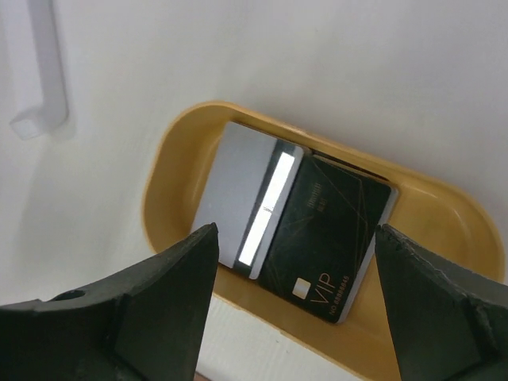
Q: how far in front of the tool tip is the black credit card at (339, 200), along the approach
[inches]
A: 1.5 inches
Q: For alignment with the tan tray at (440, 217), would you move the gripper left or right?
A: right
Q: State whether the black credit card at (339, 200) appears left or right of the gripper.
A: right
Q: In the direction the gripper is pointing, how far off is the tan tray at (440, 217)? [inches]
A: 1.0 inches
